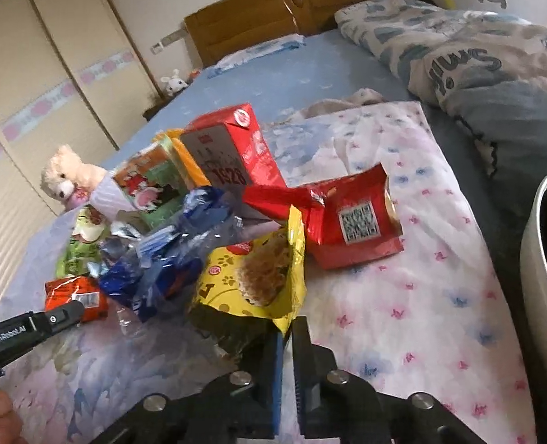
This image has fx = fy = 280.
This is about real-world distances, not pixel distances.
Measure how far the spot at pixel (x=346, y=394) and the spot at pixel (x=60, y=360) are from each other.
Roughly 26.7cm.
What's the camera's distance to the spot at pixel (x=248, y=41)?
Roughly 185.1cm.
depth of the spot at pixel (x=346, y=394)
Roughly 6.4cm.
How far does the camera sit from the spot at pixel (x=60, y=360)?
Roughly 18.2cm.
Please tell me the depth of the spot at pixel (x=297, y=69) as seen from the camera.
Roughly 96.2cm.
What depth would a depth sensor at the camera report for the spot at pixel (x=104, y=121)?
Roughly 171.9cm.
